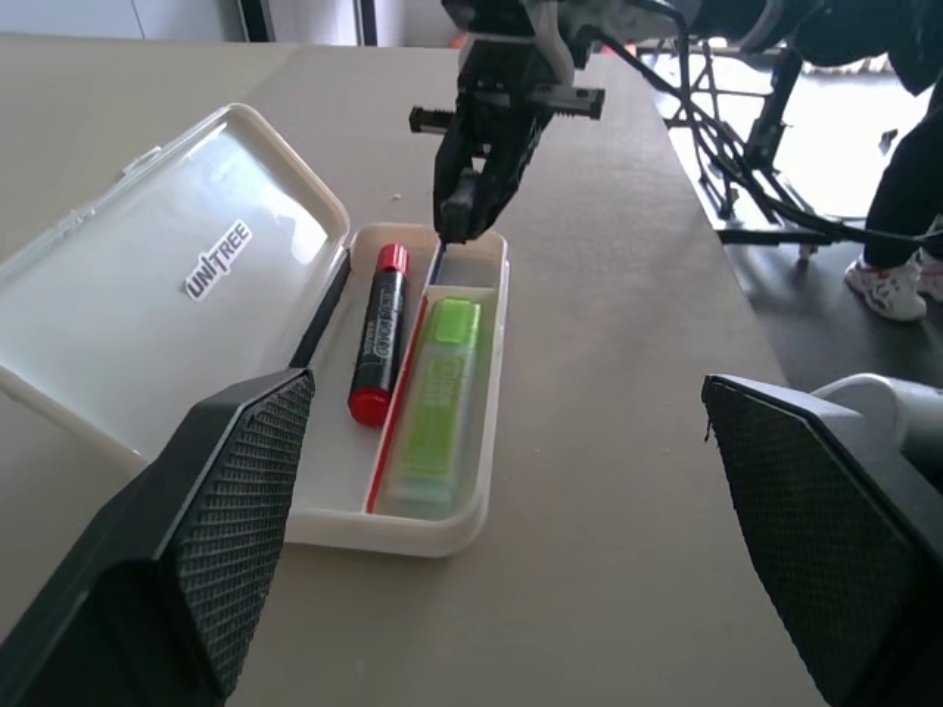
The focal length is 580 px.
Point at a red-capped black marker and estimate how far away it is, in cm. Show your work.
Position in the image: (377, 360)
Endpoints: (362, 330), (400, 338)
Apparent span = √((400 - 362)² + (338 - 330)²) = 39 px
Real span ≈ 1.7 cm
Depth = focal length · real span / apparent span = 580 · 1.7 / 39 = 25.3 cm
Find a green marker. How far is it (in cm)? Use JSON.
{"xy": [423, 475], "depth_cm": 20.0}
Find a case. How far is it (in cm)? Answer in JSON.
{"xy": [214, 273], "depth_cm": 23.9}
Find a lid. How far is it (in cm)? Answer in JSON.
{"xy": [179, 290], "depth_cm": 22.1}
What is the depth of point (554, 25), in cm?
25.5
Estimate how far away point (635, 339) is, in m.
0.272
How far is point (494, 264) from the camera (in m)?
0.317
